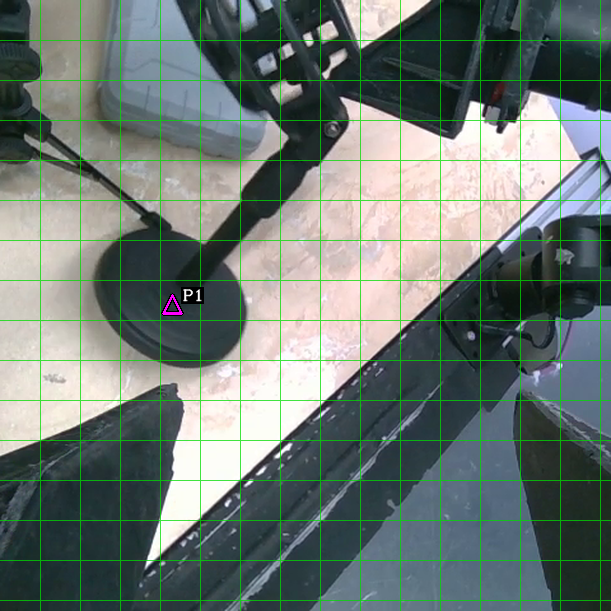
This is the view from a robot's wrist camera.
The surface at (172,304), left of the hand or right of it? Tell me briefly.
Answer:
Should be left.
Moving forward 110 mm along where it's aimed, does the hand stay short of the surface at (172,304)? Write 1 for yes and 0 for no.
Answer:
1
